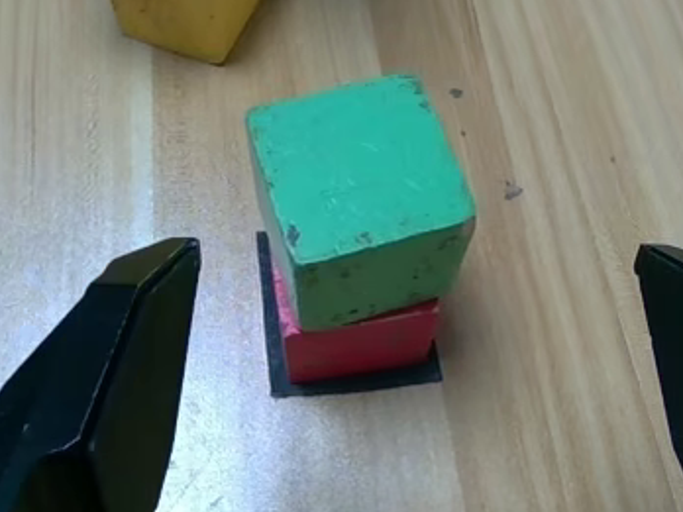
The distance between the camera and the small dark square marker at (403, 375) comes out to 0.230 m.
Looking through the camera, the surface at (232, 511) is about 0.211 m away.
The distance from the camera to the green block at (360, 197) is 0.168 m.
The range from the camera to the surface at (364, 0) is 0.297 m.
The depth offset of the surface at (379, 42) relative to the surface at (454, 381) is 0.059 m.
